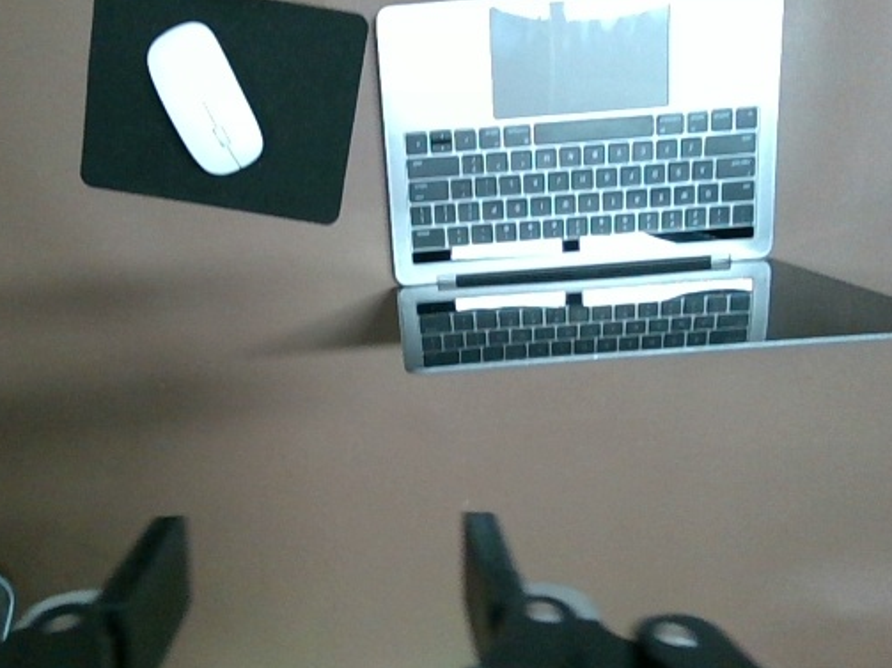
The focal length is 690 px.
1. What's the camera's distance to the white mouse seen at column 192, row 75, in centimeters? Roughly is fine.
50 cm
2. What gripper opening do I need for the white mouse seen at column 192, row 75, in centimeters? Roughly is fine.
5 cm
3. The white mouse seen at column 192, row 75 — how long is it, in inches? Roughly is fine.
4 in
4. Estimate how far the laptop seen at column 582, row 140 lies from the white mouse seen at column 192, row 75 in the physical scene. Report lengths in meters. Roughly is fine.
0.30 m
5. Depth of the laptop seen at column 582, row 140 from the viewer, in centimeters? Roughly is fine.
53 cm
